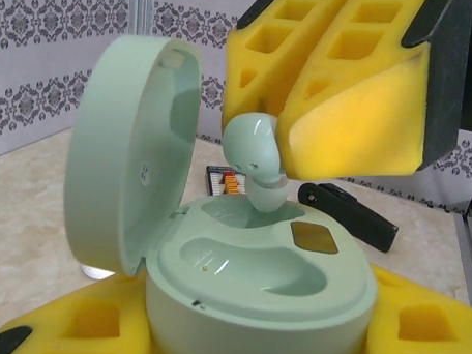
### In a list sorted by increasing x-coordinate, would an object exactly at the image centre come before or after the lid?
after

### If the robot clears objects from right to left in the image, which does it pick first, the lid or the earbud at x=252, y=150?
the earbud

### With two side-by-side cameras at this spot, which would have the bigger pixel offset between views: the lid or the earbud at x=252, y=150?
the lid

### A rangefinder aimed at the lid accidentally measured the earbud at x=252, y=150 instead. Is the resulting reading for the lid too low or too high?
too high

